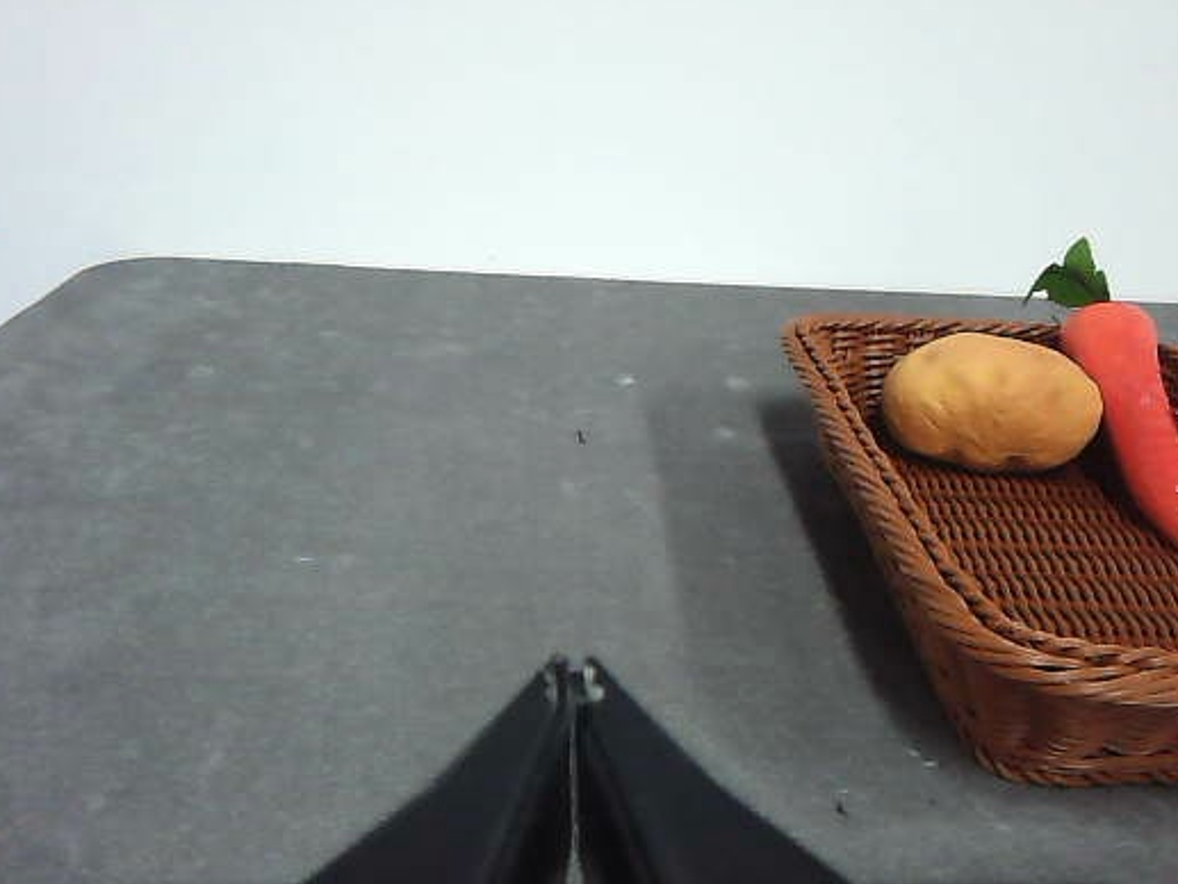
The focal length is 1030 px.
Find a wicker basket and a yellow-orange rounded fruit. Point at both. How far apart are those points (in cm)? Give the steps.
Wicker basket: pixel (1094, 655), depth ~ 26.7 cm
Yellow-orange rounded fruit: pixel (974, 402), depth ~ 45.1 cm
Difference in the image plane ~ 8.9 cm
Depth difference = 45.1 - 26.7 = 18.4 cm
Straight-line distance = sqrt(difference in the image plane**2 + depth difference**2) = sqrt(8.9**2 + 18.4**2) = 20.4 cm
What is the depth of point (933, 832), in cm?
29.7
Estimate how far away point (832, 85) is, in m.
0.696
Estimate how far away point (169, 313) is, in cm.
64.4
